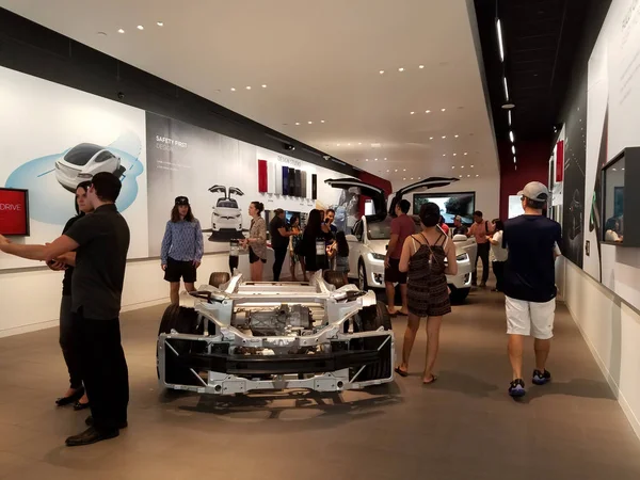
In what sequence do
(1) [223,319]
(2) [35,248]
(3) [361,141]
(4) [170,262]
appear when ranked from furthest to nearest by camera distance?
(3) [361,141], (4) [170,262], (1) [223,319], (2) [35,248]

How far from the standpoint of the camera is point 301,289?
14.0 ft

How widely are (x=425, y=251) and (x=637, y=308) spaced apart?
4.88 feet

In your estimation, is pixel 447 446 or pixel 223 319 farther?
pixel 223 319

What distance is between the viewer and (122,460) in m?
2.74

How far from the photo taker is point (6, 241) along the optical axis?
267 cm

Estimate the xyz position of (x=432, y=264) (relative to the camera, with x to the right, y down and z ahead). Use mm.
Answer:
(906, 193, 3941)

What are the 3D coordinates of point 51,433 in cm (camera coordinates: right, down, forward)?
(-170, 123, 311)

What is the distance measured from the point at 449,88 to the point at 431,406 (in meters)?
5.88

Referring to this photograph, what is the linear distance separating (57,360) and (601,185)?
5226 mm

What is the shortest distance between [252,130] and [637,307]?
9.72 metres

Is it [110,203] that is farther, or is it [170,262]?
[170,262]

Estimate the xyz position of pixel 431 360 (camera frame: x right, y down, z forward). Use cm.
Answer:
(92, 99, 403)

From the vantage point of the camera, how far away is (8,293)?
19.0ft

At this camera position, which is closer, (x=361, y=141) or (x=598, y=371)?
(x=598, y=371)

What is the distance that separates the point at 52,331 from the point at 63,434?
11.5 feet

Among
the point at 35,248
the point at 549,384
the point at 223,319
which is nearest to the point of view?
the point at 35,248

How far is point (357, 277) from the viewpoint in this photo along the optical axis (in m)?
9.05

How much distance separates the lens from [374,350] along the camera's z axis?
344 centimetres

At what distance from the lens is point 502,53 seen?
26.7ft

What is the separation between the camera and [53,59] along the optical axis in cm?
648

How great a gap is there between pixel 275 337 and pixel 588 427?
7.00 feet

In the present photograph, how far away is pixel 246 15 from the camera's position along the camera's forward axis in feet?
17.6
